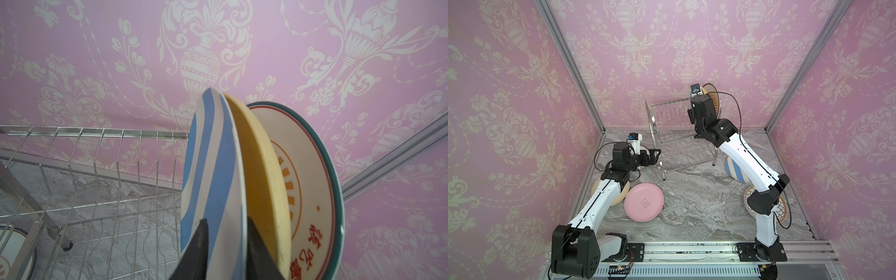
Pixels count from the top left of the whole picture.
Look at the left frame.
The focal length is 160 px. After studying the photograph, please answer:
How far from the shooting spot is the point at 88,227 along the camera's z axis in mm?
400

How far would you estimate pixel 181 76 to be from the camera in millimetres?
337

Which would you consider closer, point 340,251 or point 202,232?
point 202,232

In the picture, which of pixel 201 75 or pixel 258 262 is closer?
pixel 258 262

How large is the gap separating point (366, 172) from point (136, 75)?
72.4 centimetres

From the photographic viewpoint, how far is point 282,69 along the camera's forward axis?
327 millimetres

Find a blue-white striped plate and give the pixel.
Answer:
(213, 169)

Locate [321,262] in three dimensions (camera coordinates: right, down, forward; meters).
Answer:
(0.070, 0.084, 0.113)

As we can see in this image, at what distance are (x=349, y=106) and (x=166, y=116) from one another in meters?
0.452

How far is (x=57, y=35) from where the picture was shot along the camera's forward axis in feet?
0.962

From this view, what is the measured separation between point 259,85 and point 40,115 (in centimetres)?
55.7

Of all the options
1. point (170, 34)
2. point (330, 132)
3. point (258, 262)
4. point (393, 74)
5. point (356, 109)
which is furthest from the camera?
point (330, 132)

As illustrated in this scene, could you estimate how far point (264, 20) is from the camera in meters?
0.276

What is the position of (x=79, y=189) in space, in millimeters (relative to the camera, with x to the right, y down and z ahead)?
(-419, 140, 452)

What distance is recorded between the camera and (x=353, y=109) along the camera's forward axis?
38.4cm

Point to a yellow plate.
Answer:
(257, 174)

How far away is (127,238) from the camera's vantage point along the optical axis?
41.0 cm

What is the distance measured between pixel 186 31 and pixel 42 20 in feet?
0.832

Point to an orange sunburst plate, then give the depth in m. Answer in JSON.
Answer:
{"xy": [313, 181], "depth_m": 0.129}

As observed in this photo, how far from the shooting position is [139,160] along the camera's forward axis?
1.655 ft
